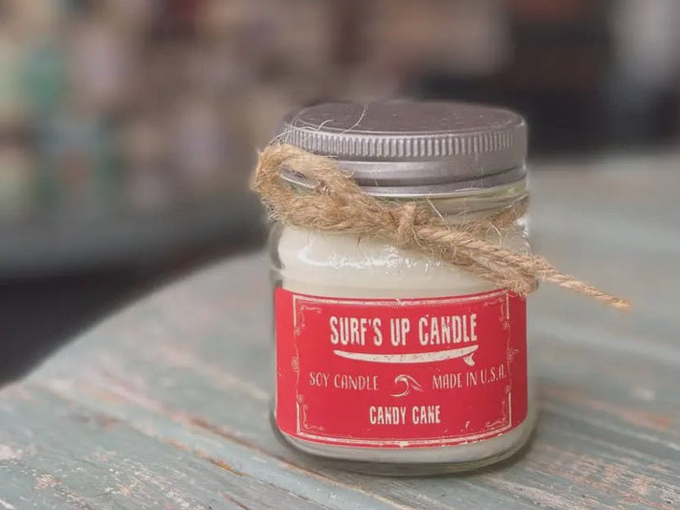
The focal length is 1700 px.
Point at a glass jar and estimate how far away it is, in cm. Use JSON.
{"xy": [403, 305], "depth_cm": 41.3}
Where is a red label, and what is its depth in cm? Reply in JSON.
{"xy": [401, 369], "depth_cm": 41.5}
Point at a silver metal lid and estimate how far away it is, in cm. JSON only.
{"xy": [415, 144], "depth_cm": 41.0}
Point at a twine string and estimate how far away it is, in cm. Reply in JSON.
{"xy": [403, 223], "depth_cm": 40.4}
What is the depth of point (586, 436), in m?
0.456
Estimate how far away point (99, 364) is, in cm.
50.5
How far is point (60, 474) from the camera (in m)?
0.427
